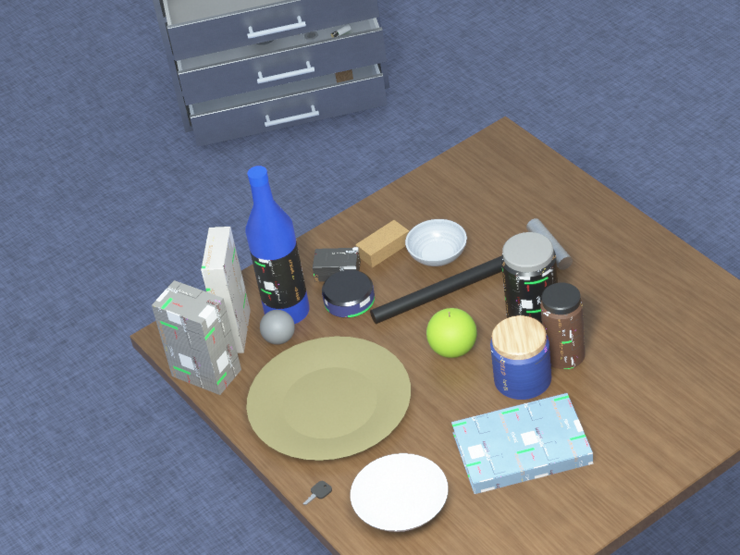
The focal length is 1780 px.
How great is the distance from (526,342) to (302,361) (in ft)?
1.247

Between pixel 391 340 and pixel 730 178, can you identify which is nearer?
pixel 391 340

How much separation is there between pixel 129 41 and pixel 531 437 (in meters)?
2.444

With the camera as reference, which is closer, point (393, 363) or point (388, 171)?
point (393, 363)

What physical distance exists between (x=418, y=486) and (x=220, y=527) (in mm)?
980

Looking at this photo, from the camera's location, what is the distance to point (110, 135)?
14.670 feet

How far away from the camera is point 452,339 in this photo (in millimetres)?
2770

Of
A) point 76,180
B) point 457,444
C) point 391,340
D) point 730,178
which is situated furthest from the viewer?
point 76,180

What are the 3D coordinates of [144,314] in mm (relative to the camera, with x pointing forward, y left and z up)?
(3989, 505, -82)

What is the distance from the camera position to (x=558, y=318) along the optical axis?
8.826 ft

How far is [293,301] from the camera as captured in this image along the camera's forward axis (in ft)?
9.465

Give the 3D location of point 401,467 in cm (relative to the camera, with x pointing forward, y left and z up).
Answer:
(264.7, -4.8, -28.3)

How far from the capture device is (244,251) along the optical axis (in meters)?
4.100

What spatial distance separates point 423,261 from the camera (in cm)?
294.4

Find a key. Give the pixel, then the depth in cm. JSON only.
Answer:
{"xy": [319, 491], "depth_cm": 265.2}

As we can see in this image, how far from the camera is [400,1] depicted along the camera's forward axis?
473.7 centimetres

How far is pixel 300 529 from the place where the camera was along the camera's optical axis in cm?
349.5

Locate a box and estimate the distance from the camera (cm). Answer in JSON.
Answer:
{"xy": [227, 280], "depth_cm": 277.8}

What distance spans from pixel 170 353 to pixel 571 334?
0.633 metres
